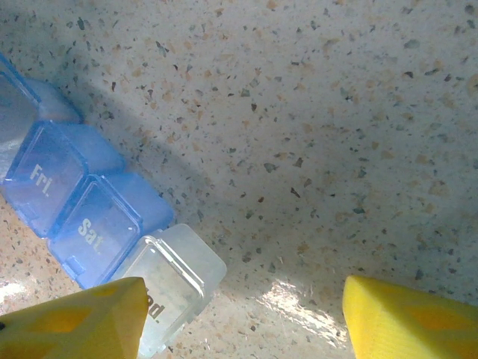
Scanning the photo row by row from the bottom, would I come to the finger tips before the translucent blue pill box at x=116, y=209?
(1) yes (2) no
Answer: 1
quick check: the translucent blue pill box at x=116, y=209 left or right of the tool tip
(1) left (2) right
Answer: 1
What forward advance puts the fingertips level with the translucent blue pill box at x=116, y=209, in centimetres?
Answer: 1.6 centimetres
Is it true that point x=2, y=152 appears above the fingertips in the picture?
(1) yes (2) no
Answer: 1
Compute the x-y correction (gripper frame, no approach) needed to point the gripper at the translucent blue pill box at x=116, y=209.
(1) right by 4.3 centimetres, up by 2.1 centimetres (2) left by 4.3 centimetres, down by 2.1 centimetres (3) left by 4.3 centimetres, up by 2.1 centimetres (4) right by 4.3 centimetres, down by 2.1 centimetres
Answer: 3
